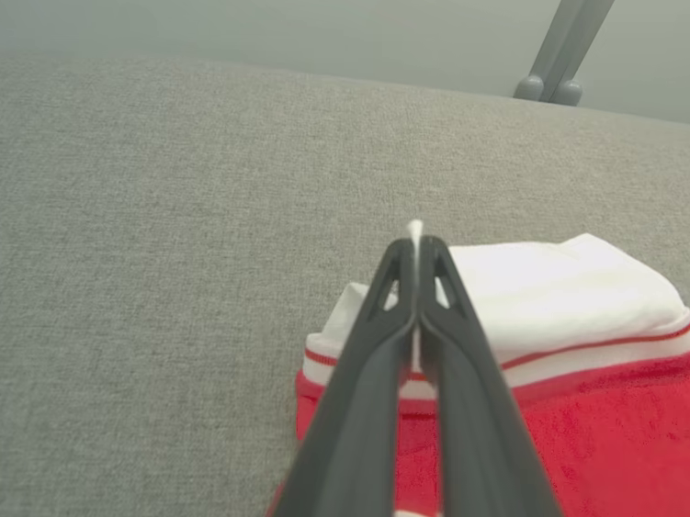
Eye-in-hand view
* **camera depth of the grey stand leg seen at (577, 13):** 534 millimetres
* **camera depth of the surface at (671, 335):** 168 millimetres
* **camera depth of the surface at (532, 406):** 178 millimetres
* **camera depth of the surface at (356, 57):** 592 millimetres
